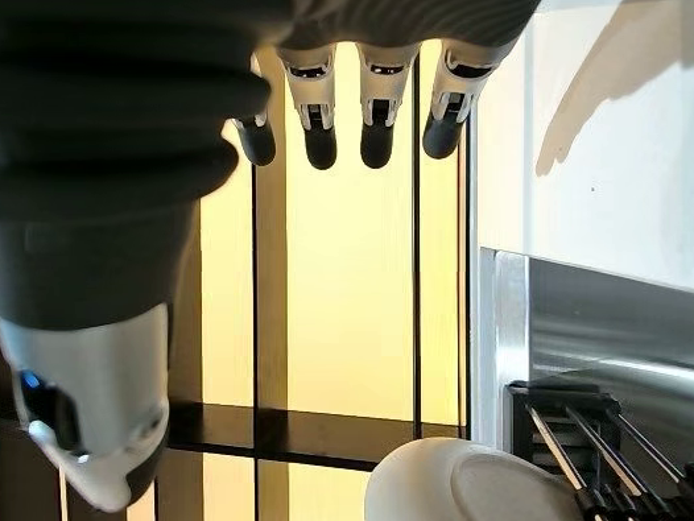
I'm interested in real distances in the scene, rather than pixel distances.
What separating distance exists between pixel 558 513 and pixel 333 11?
0.251 metres

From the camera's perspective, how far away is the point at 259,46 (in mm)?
62

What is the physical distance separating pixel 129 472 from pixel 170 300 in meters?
0.035

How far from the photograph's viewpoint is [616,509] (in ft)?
0.748

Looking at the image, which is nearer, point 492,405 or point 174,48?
point 174,48

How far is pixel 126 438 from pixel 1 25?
2.42 inches

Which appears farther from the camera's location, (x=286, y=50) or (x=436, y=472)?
(x=436, y=472)

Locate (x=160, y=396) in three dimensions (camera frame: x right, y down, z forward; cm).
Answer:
(-3.3, 2.4, 7.2)

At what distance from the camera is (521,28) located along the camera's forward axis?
0.093 metres

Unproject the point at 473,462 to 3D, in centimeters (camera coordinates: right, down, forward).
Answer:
(6.4, 10.4, 21.8)

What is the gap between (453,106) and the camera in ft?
0.479

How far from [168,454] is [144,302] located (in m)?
0.663

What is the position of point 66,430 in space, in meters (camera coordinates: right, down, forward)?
(-0.045, 0.027, 0.064)

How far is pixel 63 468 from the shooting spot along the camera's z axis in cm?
7.0

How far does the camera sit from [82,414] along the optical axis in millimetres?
64

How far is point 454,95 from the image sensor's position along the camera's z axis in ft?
0.457

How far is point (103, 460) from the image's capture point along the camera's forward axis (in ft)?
0.225

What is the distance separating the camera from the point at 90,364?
60 millimetres

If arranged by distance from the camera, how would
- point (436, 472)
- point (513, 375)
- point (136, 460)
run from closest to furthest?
point (136, 460)
point (436, 472)
point (513, 375)

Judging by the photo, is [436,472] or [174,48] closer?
[174,48]

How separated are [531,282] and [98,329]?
1.321 ft

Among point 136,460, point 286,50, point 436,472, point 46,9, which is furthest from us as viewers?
point 436,472
